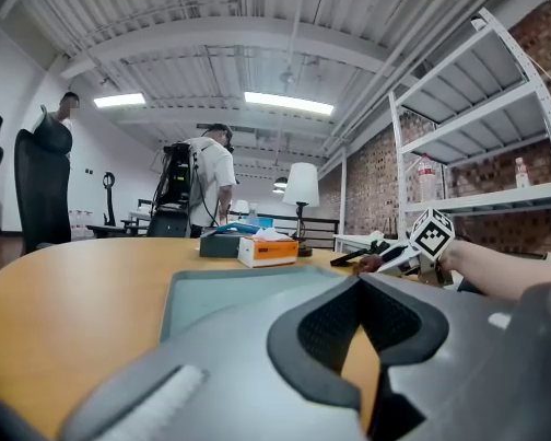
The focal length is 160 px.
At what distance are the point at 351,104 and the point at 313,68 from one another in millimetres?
1000

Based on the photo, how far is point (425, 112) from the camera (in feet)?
2.869

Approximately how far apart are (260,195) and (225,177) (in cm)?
369.7

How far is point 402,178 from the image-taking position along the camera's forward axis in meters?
0.909

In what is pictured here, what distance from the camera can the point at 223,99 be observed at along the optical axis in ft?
8.442

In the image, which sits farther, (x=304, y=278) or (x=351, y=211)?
(x=351, y=211)

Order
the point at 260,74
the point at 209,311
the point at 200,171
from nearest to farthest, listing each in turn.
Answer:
the point at 209,311 < the point at 200,171 < the point at 260,74

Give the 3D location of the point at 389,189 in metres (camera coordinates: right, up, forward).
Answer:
(1.612, 0.400, 1.975)

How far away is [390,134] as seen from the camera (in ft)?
6.206

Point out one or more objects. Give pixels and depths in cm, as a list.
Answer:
- tray [218, 294]: 27.3 cm

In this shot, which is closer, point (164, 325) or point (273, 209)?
point (164, 325)

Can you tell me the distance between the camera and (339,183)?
140.01 inches

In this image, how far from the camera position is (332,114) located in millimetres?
2632

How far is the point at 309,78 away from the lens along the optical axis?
1.871 m

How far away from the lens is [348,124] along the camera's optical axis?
260.3cm

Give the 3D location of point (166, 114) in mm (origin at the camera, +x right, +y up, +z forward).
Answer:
(-2437, 2178, 2852)

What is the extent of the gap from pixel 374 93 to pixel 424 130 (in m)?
1.046

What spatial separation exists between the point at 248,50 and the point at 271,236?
2506mm
